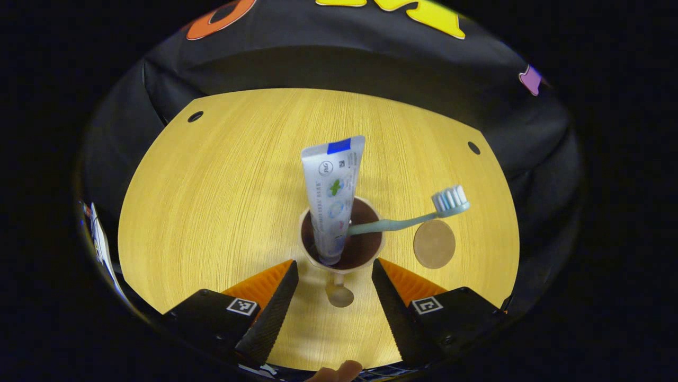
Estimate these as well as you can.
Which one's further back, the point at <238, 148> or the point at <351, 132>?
The point at <351, 132>
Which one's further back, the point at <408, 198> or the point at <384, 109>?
The point at <384, 109>
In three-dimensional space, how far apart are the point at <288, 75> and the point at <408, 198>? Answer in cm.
44.8 centimeters
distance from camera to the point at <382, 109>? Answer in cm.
39.0 centimeters
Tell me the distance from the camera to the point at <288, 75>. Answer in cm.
33.0 centimeters
